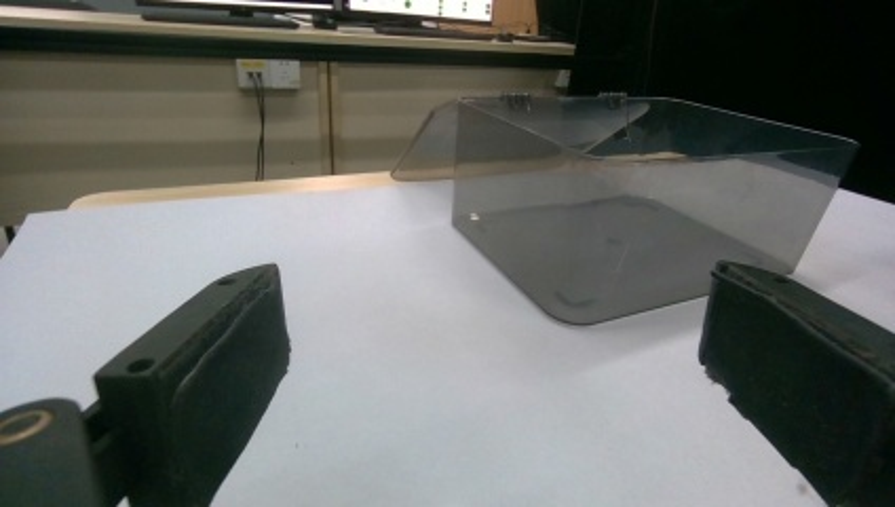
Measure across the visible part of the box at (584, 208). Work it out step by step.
Physical span ≈ 26.1 cm
Opposite edges: (453, 211), (829, 204)
Span in the image = √((829 - 453)² + (211 - 204)²) = 376 px
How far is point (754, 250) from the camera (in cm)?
30.6
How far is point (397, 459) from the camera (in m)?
0.180
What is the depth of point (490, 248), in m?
0.322
